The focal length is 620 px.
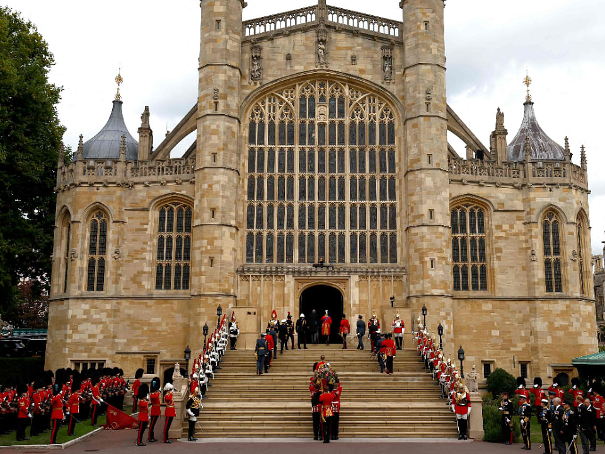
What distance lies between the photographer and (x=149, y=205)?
1281 inches

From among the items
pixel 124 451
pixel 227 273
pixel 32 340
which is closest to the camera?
pixel 124 451

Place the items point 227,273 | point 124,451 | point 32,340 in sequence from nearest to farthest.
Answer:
1. point 124,451
2. point 227,273
3. point 32,340

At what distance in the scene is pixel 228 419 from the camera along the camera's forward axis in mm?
20168

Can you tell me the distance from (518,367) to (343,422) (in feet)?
48.4

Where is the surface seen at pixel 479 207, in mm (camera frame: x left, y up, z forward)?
(-9497, 1030, 32757)

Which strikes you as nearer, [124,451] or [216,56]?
[124,451]

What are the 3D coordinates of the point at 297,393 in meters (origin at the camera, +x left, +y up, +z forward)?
(0.19, -6.00, 22.27)

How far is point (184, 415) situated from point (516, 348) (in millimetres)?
18091

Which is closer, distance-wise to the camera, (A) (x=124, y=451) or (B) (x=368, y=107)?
(A) (x=124, y=451)

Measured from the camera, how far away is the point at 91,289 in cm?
3204

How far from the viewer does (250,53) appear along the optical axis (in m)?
33.6

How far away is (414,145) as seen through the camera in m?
31.7

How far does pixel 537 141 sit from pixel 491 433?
21.9 metres

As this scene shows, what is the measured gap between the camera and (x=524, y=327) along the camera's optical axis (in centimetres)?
3113

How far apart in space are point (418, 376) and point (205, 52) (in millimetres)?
19893

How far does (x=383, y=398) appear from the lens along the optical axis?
71.8 ft

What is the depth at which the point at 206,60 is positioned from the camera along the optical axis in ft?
107

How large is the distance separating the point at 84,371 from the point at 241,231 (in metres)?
10.1

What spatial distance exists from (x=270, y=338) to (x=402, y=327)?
19.8 feet

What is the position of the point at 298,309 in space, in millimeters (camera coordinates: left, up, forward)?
(195, -4077, 30686)

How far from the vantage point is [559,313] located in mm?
30965

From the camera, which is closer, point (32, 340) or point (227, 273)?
point (227, 273)
